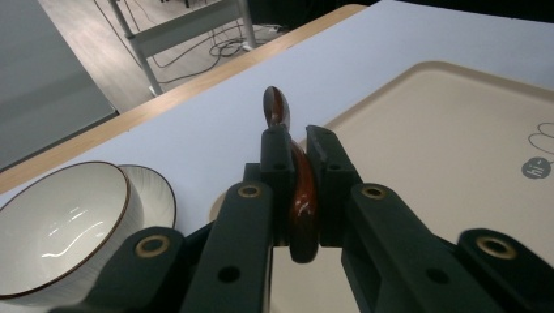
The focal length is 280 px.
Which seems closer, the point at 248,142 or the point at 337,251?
the point at 337,251

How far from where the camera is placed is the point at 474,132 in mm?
303

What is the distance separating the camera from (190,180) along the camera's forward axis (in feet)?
1.062

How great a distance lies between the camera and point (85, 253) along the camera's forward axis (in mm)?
257

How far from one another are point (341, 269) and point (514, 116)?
264mm

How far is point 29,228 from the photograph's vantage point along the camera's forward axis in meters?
0.237

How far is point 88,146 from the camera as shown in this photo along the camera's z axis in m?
0.443

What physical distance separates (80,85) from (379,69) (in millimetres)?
1615

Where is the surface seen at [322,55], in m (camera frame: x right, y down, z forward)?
(0.077, -0.175, 0.488)

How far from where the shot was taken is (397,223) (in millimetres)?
64

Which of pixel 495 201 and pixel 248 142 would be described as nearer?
pixel 495 201

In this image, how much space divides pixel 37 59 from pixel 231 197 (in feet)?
5.689

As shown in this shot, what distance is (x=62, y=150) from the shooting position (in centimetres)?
44.8

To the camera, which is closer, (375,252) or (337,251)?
(375,252)

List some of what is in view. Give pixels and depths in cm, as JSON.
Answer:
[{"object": "spoon", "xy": [301, 201], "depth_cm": 8.5}, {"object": "bowl", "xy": [59, 228], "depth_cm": 25.2}]

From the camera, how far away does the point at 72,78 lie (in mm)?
1448

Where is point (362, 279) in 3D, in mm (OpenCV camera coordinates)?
(22, 32, 74)

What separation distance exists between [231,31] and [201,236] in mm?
2685
